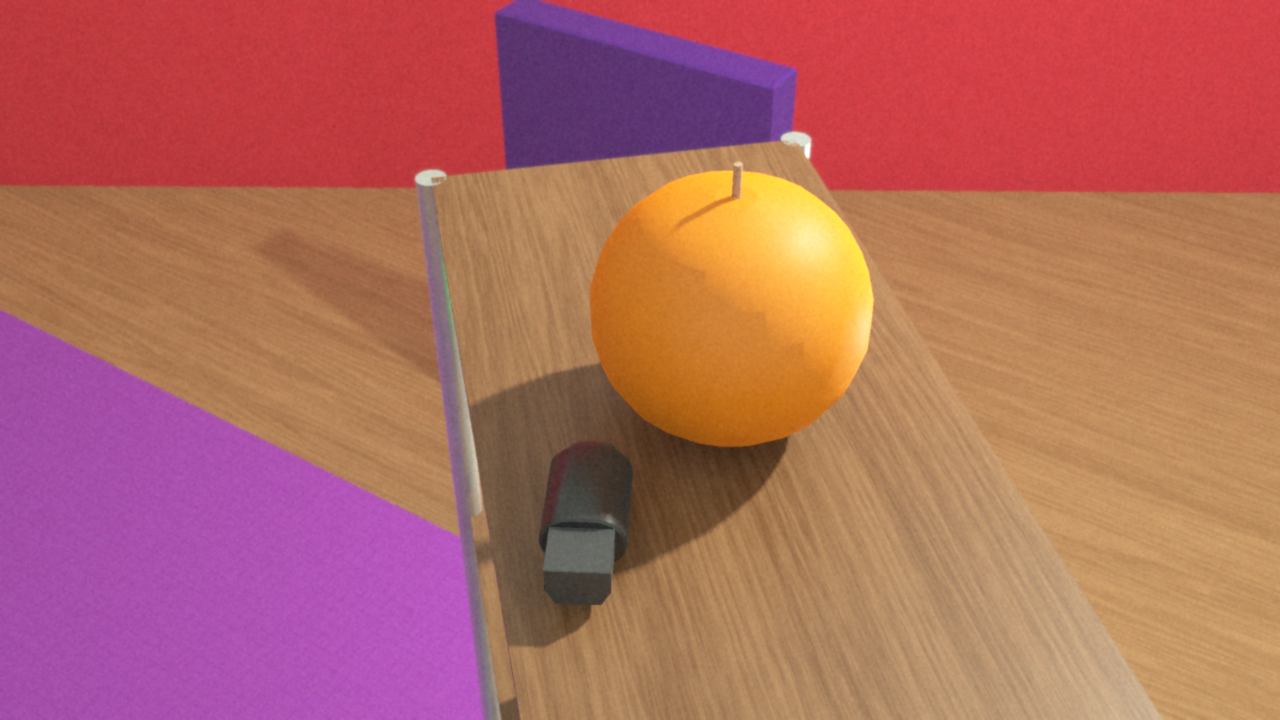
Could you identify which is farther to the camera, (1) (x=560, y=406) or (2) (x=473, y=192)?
(2) (x=473, y=192)

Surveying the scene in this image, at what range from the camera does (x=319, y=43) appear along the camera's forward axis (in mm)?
3127

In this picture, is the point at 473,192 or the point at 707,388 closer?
the point at 707,388

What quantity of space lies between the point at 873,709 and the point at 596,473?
0.310 feet

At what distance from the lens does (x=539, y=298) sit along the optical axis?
438mm

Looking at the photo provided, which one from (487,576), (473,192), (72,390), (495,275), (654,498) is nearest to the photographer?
(654,498)

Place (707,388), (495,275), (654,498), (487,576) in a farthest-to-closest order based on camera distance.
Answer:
1. (487,576)
2. (495,275)
3. (654,498)
4. (707,388)

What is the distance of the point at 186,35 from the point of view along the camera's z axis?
311.7cm

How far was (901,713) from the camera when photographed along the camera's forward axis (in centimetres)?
30.6

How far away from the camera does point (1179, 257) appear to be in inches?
123.20

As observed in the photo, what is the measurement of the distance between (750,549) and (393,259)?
2.858 meters

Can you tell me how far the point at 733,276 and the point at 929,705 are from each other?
11.7 centimetres

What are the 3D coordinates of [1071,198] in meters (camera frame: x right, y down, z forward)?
(1.134, -0.425, 3.345)

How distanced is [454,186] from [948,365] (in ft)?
7.945

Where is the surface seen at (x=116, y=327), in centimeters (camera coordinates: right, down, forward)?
(-119.4, -7.4, 290.1)

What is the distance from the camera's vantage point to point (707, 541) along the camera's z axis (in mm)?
349

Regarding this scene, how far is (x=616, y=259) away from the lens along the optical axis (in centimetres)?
34.9

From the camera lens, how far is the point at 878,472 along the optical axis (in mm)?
371

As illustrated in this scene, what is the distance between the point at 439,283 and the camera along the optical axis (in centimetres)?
52.6

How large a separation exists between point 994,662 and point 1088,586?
2.136m

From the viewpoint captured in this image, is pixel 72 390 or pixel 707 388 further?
pixel 72 390

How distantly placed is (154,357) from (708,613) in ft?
8.912

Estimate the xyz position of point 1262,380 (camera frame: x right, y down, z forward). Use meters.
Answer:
(1.350, 0.044, 2.758)
